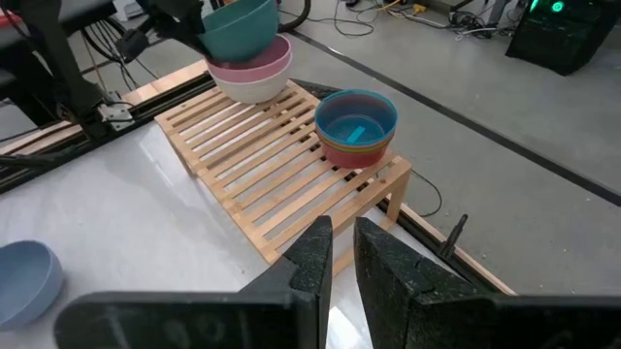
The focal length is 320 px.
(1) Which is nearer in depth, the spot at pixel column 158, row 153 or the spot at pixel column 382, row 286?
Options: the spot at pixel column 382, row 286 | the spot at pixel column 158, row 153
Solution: the spot at pixel column 382, row 286
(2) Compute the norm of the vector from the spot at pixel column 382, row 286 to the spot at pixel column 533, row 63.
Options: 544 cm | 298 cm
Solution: 298 cm
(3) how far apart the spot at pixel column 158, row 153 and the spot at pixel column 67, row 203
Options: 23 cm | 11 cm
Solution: 23 cm
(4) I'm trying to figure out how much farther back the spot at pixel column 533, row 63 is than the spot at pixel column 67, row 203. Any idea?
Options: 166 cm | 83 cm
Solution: 166 cm
